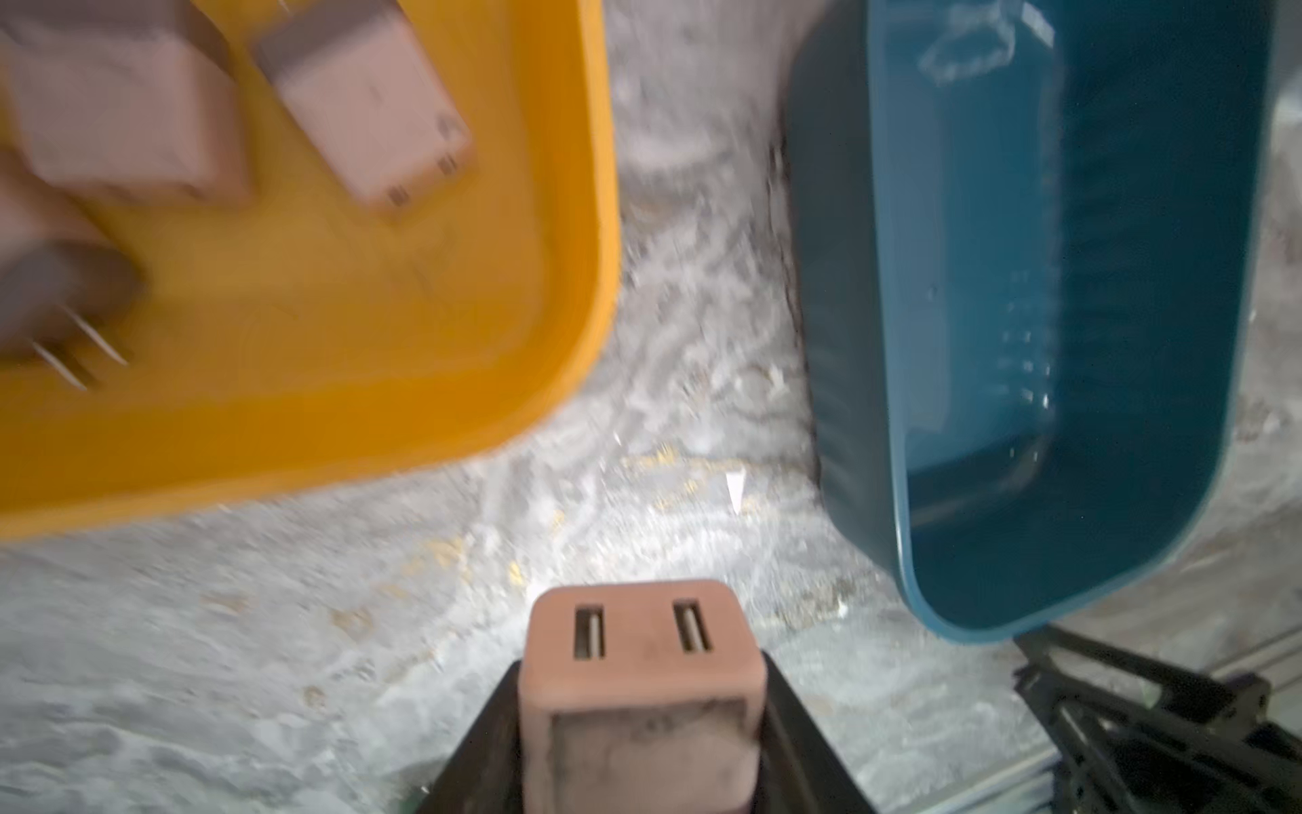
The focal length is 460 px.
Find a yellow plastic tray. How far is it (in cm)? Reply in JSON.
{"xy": [341, 343], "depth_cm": 15.8}
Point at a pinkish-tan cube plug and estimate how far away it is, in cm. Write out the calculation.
Position in the image: (644, 676)
Endpoints: (519, 697), (764, 697)
Apparent span = 764 - 519 = 245 px
Real span ≈ 3.7 cm
Depth = focal length · real span / apparent span = 460 · 3.7 / 245 = 6.9 cm
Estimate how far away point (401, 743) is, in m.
0.194
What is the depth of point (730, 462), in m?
0.206
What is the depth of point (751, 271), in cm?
19.1
